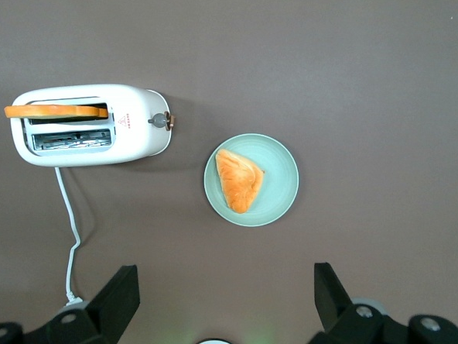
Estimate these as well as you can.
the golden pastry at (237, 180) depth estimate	60.1 centimeters
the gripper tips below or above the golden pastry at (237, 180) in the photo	Below
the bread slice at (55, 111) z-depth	41.9 centimeters
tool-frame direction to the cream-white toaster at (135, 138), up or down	Up
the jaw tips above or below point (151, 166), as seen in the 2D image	Below
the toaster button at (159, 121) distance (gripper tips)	38.6 centimeters
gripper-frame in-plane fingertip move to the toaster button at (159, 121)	Left: 13.9 centimeters, up: 7.1 centimeters
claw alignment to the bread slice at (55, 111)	Left: 26.5 centimeters, up: 8.5 centimeters
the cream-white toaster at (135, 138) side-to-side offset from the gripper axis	Left: 17.4 centimeters
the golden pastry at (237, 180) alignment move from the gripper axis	Left: 1.3 centimeters, down: 4.8 centimeters
